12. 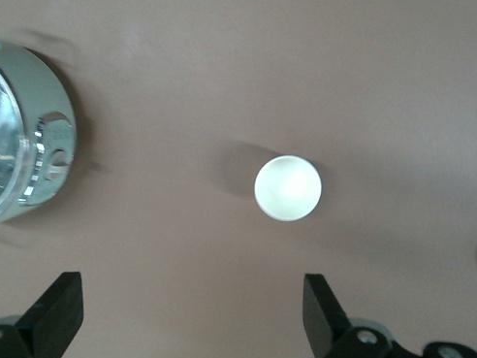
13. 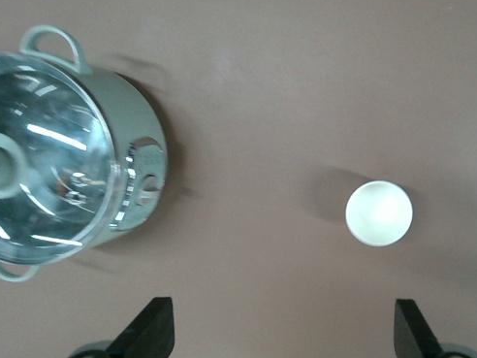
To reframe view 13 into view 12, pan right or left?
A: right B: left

A

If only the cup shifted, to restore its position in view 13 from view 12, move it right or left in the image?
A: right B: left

A

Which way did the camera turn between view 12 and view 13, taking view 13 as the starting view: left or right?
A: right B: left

A

